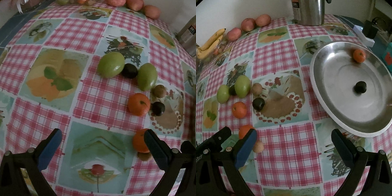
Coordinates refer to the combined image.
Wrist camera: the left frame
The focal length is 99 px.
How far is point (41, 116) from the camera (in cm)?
14.1
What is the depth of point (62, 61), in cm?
17.0
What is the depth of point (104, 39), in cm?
19.6
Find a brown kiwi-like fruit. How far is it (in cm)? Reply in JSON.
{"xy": [159, 90], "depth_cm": 16.3}
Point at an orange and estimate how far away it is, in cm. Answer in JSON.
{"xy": [139, 104], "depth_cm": 14.1}
